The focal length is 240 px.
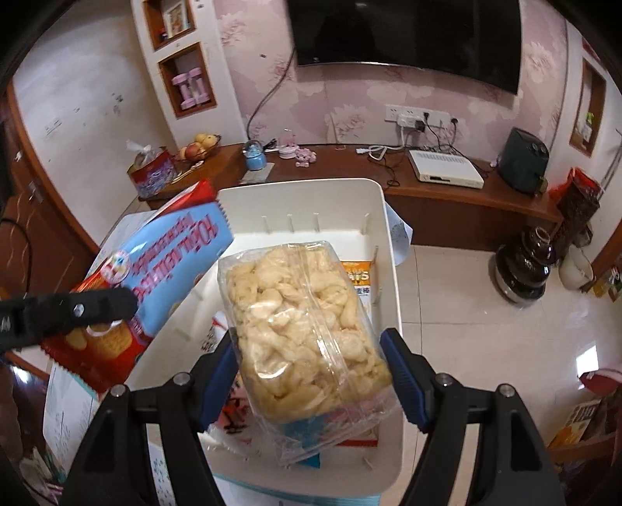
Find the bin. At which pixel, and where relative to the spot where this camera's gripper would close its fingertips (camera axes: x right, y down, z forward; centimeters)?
(311,194), offset (-0.2, -13.2, 17.0)

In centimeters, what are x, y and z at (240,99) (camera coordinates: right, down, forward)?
(-37.6, -89.2, 98.1)

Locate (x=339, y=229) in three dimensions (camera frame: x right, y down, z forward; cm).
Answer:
(3.9, -5.5, 33.6)

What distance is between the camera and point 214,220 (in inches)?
5.66

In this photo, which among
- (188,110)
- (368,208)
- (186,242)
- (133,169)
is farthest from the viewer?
(188,110)

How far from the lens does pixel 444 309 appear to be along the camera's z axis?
3.036 ft

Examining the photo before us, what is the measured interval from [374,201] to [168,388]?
0.27 metres

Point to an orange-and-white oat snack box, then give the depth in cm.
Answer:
(359, 276), 26.3 cm

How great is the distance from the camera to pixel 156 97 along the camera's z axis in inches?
63.96

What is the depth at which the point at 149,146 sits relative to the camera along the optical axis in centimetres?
82.7

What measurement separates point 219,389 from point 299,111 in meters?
1.27

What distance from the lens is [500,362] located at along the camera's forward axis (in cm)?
72.1

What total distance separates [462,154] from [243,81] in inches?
47.57

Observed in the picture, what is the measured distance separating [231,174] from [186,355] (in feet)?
3.10

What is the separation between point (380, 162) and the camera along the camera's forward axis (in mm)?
989

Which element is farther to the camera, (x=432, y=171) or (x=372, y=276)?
(x=432, y=171)

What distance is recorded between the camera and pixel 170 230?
0.12 m

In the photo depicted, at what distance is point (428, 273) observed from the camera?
1038 mm
